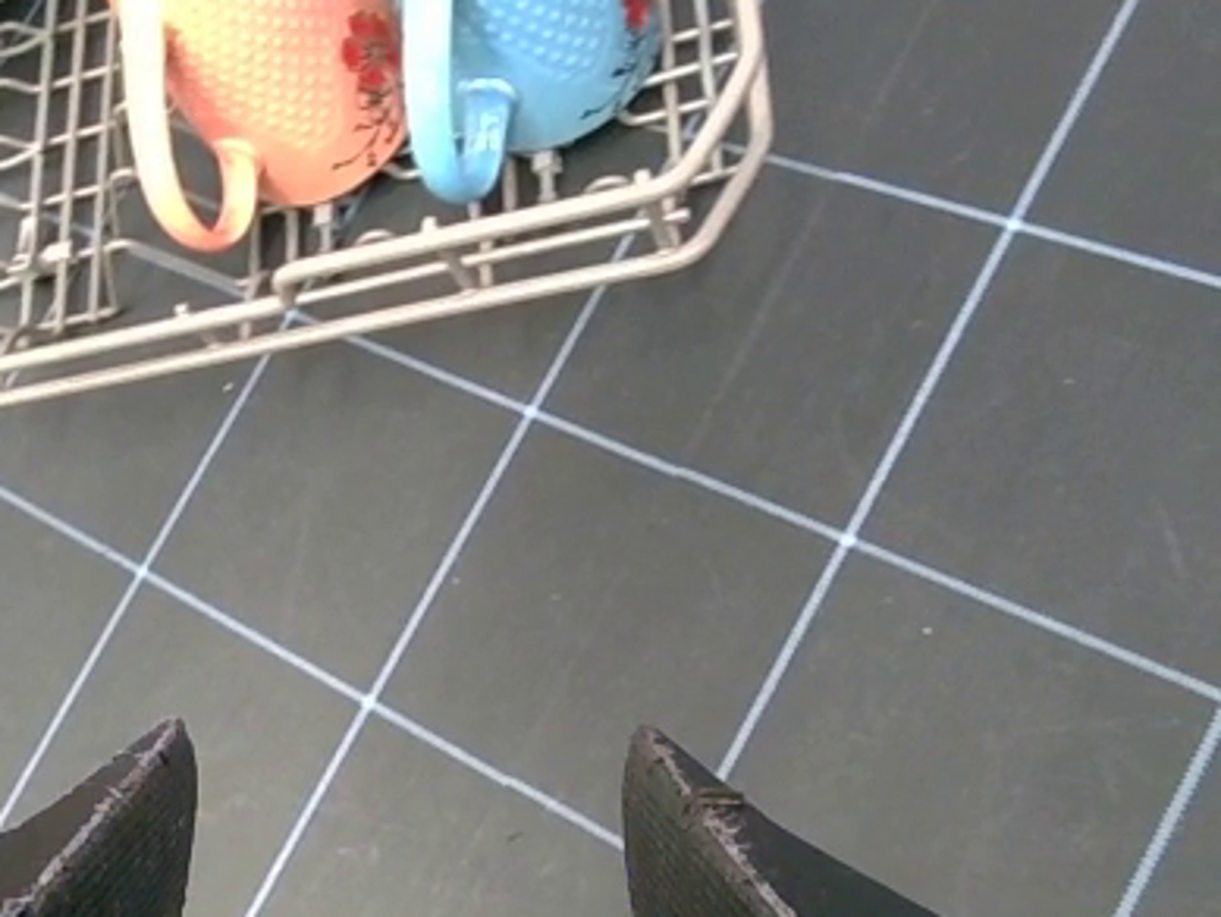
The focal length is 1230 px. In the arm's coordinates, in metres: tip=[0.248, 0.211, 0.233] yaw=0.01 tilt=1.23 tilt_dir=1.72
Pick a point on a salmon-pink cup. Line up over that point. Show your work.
Salmon-pink cup: pixel (252, 26)
Spot straight below the gripper: (704, 905)
Gap right in the image ≈ -0.104 m
Gap up in the image ≈ 0.257 m
Image right, in the arm's axes = (cos(yaw), sin(yaw)) = (cos(0.01), sin(0.01)) = (1.000, 0.010)
Image up, in the arm's axes = (-sin(yaw), cos(yaw)) = (-0.010, 1.000)
Move = gap right × image right + gap up × image up = -0.104 × (1.000, 0.010) + 0.257 × (-0.010, 1.000) = (-0.107, 0.256) m
Target = tip + move = (0.248, 0.211) + (-0.107, 0.256) = (0.141, 0.467) m
Distance to move = √((-0.107)² + 0.256²) = 0.277 m
Lined up to begin with (within 0.02 m)? 0.277 ≥ 0.02, so no
